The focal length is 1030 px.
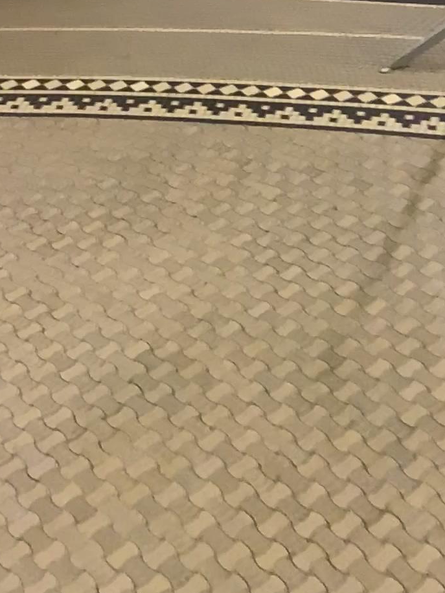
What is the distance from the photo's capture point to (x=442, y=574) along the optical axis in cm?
150

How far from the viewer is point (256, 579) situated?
153 centimetres

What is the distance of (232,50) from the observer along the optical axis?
2857mm

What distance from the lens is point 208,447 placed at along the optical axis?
1.73 meters

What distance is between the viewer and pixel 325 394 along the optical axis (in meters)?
1.80

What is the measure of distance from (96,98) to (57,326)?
909mm

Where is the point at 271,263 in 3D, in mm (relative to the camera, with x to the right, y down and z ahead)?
(100, -67, 2090)

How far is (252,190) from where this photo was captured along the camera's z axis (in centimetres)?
231

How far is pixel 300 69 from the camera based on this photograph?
272 centimetres

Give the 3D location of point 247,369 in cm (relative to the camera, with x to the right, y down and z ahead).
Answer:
(4, 13, 186)

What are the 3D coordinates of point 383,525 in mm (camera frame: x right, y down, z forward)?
(243, 343, 1578)

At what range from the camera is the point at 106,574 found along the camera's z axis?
157 cm

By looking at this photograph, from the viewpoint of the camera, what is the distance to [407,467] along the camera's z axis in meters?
1.66
